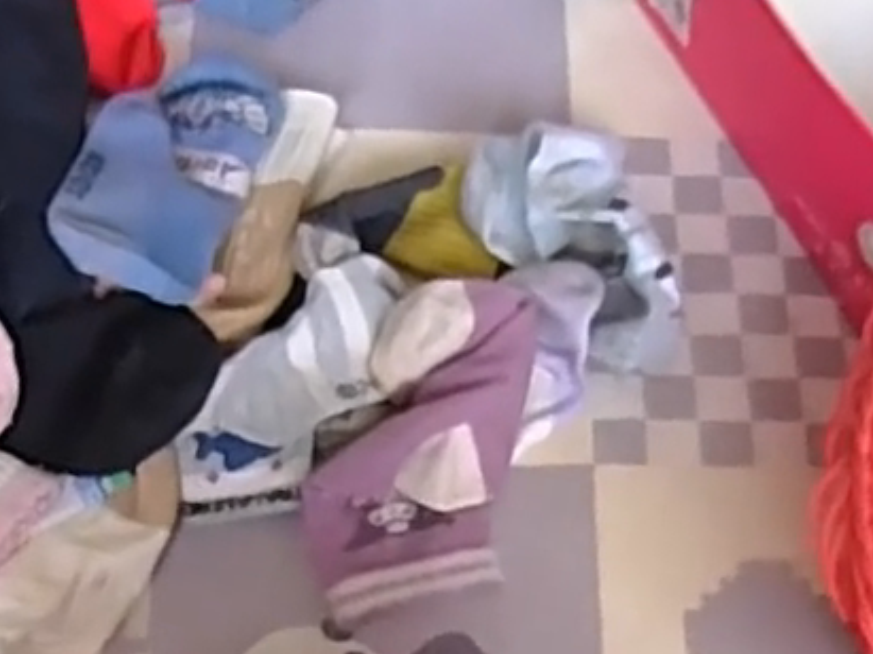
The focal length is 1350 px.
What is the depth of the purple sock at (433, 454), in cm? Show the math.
Edges: (442, 282), (379, 613)
Physical size ≈ 14.4 cm
Apparent size = √((442 − 379)² + (613 − 282)²) = 337 px
Depth = focal length × physical size ÷ apparent size = 1350 × 14.4 ÷ 337 = 57.7 cm
